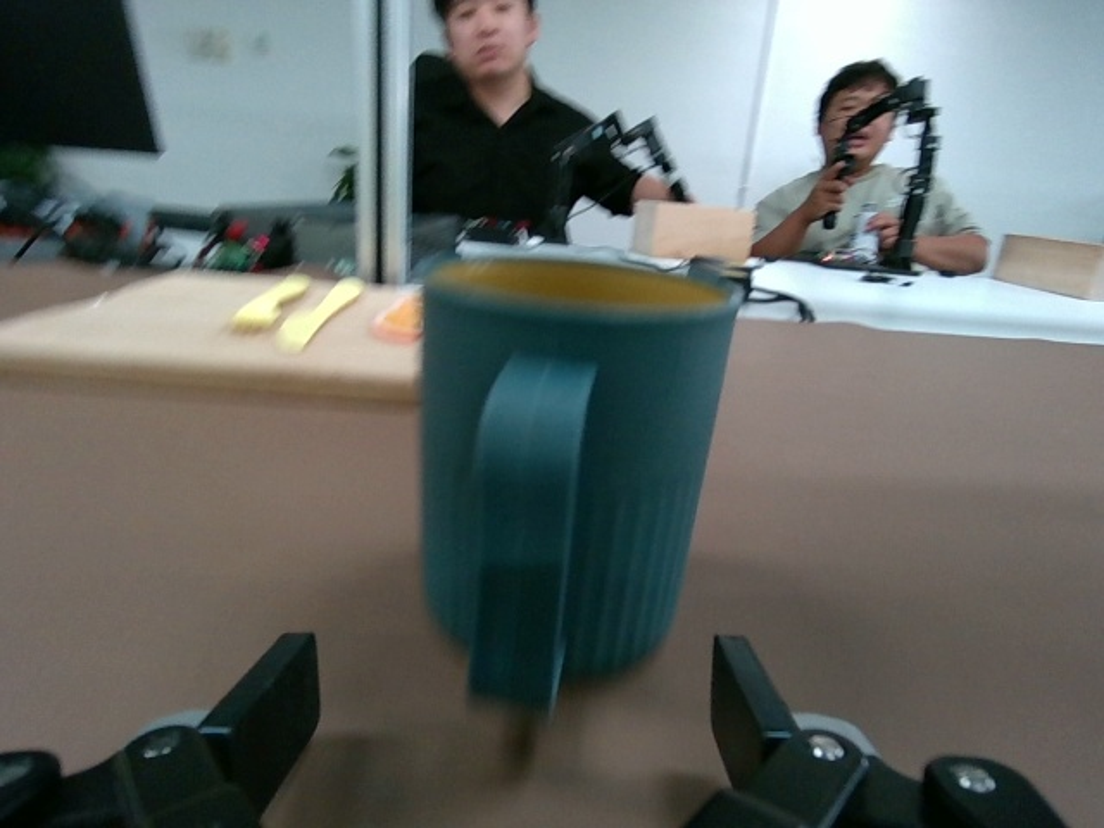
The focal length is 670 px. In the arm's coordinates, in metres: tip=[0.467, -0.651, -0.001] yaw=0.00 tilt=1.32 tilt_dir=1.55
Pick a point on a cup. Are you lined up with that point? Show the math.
Cup: at (575, 475)
Where the gripper would land if lowered straight down: (515, 674)
Error right in the image ~ 0.009 m
Error up in the image ~ -0.023 m (as if seen from straight overhead; perspective puts the point's pixel above the landing spot)
Image right, in the arm's axes = (cos(yaw), sin(yaw)) = (cos(0.00), sin(0.00)) = (1.000, 0.000)
Image up, in the arm's axes = (-sin(yaw), cos(yaw)) = (0.000, 1.000)
Move = error right * image right + error up * image up = 0.009 * (1.000, 0.000) + (-0.023) * (0.000, 1.000) = (0.009, -0.023) m
Target = tip + move = (0.467, -0.651) + (0.009, -0.023) = (0.476, -0.674) m
Distance to move = sqrt(0.009**2 + (-0.023)**2) = 0.025 m
Lined up (within 0.02 m)? 0.025 >= 0.02, so no
